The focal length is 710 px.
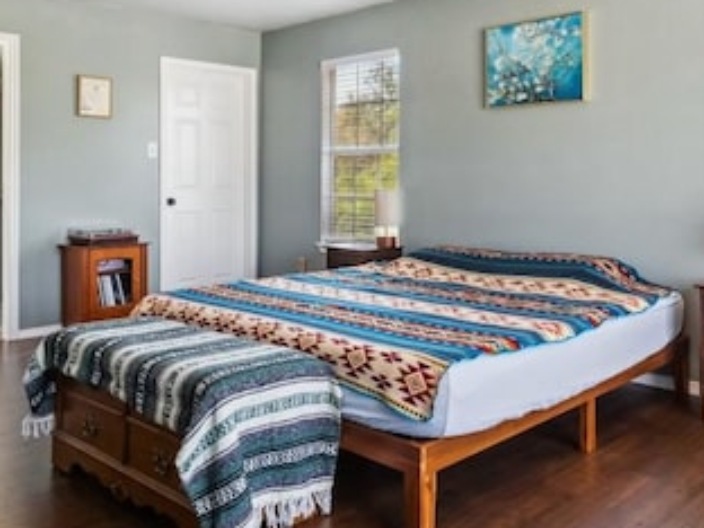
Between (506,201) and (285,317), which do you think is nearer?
(285,317)

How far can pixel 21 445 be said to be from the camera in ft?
10.4

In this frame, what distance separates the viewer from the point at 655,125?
141 inches

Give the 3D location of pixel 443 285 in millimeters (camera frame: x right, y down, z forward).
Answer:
(494, 106, 3717)

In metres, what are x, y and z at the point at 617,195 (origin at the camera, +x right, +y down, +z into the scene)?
(1.49, -0.38, 3.79)

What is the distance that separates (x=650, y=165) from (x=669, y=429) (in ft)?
4.59

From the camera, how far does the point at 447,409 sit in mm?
2162

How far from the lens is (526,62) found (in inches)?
164

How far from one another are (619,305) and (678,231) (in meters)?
0.83

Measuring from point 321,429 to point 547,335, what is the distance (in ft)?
2.88

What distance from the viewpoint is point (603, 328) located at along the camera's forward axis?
9.19ft

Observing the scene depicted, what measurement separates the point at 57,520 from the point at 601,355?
2.00 meters

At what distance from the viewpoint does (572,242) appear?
4.05 metres

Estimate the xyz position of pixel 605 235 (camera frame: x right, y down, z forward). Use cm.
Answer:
(145, -16, 387)

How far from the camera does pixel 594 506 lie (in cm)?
239

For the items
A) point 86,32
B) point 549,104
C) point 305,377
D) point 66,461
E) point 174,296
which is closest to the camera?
point 305,377

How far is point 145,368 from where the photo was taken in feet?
7.84

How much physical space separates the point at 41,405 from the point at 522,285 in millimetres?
2180

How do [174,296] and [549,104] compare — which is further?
[549,104]

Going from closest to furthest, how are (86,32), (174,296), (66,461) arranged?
1. (66,461)
2. (174,296)
3. (86,32)

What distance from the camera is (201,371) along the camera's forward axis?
7.35 ft

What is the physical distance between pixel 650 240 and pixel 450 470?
176 cm

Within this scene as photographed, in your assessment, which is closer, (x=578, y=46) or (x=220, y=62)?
(x=578, y=46)
